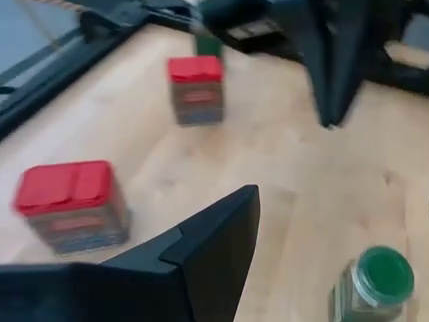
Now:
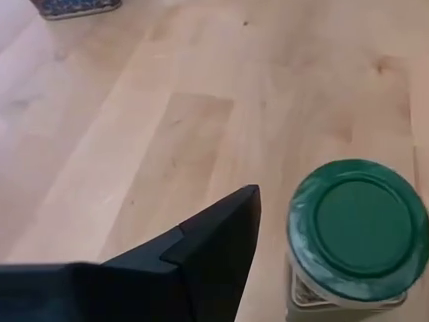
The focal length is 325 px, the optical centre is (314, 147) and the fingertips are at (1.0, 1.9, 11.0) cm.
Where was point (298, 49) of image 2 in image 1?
[336, 161]
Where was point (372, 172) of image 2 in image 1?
[386, 253]
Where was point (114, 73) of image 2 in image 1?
[222, 167]
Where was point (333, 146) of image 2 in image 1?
[357, 230]
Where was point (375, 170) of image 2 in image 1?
[387, 251]
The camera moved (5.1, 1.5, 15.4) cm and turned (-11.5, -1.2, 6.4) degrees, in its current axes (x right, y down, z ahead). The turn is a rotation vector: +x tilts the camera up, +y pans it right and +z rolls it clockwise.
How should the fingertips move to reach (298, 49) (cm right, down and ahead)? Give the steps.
Match in image 1: (336, 161)
Lens distortion: small
Corrected for the turn = (336, 161) rotated by (11.5, 1.2, -6.4) degrees = (341, 92)
Parallax in x = 341 - 298 = 43 px
Pixels from centre = 341 - 314 = 27 px
Depth = (focal length * move right - pixels from centre * move ahead) / parallax = (325 * 5.1 - 27 * 15.4) / 43 = (1657.5 - 415.8) / 43 = 1241.7 / 43 = 28.9 cm
Right of the camera = (x - centre x) * depth / focal length = (298 - 314) * 28.9 / 325 = -1.4 cm
Down from the camera = (y - centre y) * depth / focal length = (49 - 147) * 28.9 / 325 = -8.7 cm
Offset = (right, down, depth) - fingertips = (-1.4, -8.7, 28.9) - (1.0, 1.9, 11.0) = (-2.4, -10.6, 17.9) cm
Would closing now pinch that exact spot? no
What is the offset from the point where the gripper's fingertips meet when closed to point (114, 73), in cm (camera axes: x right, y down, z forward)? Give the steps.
Match in image 1: (222, 167)
Lens distortion: small
Corrected for the turn = (222, 167) rotated by (11.5, 1.2, -6.4) degrees = (228, 111)
Parallax in x = 228 - 114 = 114 px
Pixels from centre = 228 - 314 = -86 px
Depth = (focal length * move right - pixels from centre * move ahead) / parallax = (325 * 5.1 - (-86) * 15.4) / 114 = (1657.5 - (-1324.4)) / 114 = 2981.9 / 114 = 26.2 cm
Right of the camera ~ -16.4 cm
Down from the camera ~ -6.0 cm
Offset = (right, down, depth) - fingertips = (-16.4, -6.0, 26.2) - (1.0, 1.9, 11.0) = (-17.4, -7.9, 15.2) cm
Would closing now pinch that exact spot? no
